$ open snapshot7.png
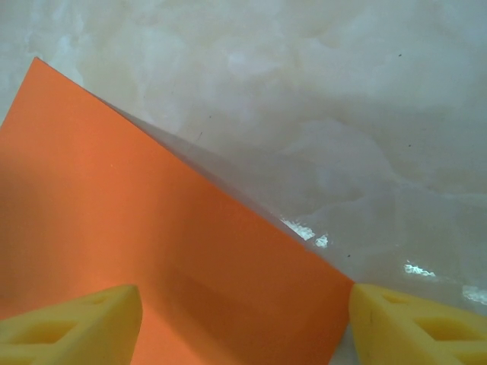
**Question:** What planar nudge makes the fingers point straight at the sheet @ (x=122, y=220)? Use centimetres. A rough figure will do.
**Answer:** 5 cm left, 1 cm up

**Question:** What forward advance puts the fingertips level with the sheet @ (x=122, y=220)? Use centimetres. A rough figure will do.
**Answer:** 3 cm

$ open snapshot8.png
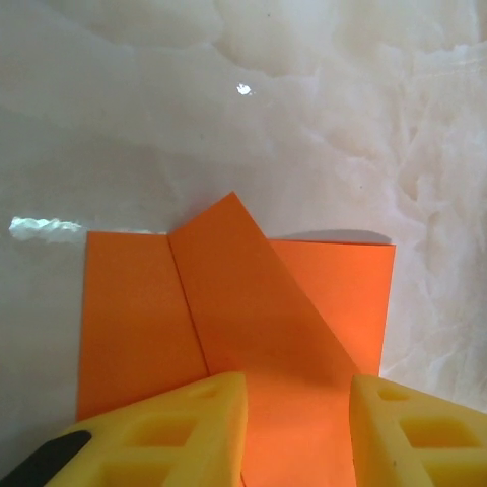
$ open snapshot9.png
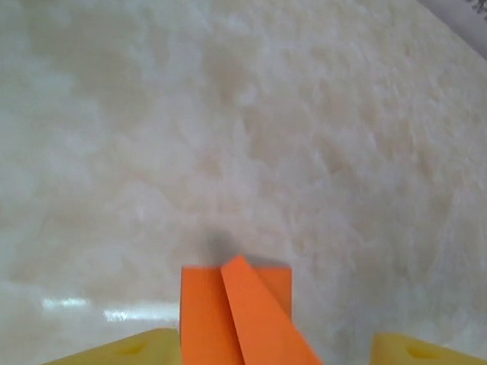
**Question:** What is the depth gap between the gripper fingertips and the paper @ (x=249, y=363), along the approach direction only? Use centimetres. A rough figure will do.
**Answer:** 13 cm

